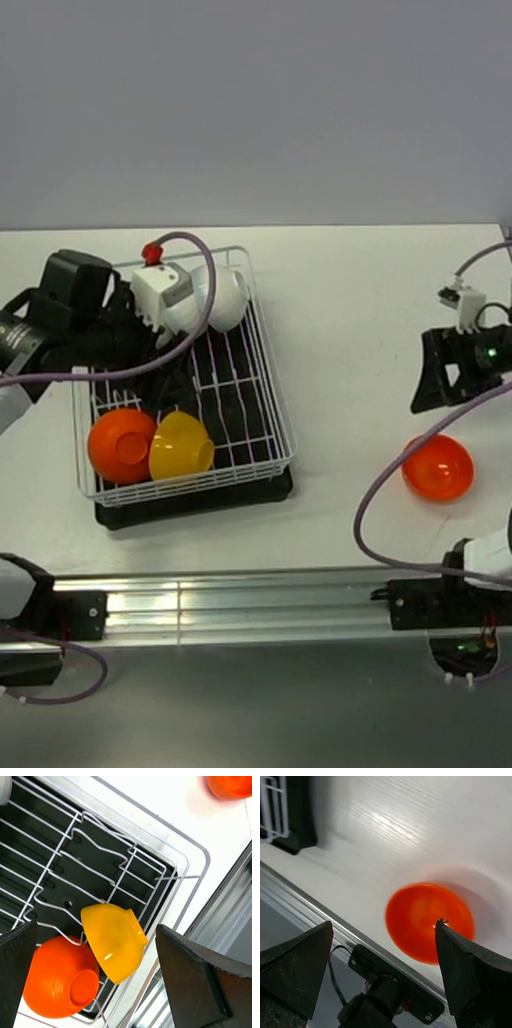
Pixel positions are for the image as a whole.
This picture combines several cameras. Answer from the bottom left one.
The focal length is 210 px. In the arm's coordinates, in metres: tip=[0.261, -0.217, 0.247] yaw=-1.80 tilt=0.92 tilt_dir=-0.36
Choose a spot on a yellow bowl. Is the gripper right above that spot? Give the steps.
Yellow bowl: at (113, 941)
Going straight down, the gripper lands at: (85, 919)
Offset right in the image ≈ 0.031 m
Offset up in the image ≈ -0.024 m
Image right, in the arm's axes = (cos(yaw), sin(yaw)) = (cos(-1.80), sin(-1.80)) = (-0.227, -0.974)
Image up, in the arm's axes = (-sin(yaw), cos(yaw)) = (0.974, -0.227)
Move = offset right × image right + offset up × image up = 0.031 × (-0.227, -0.974) + (-0.024) × (0.974, -0.227) = (-0.030, -0.025) m
Goal = tip + move = (0.261, -0.217) + (-0.030, -0.025) = (0.231, -0.242) m
Distance to move = √((-0.030)² + (-0.025)²) = 0.039 m
Lined up (within 0.02 m)? 0.039 ≥ 0.02, so no
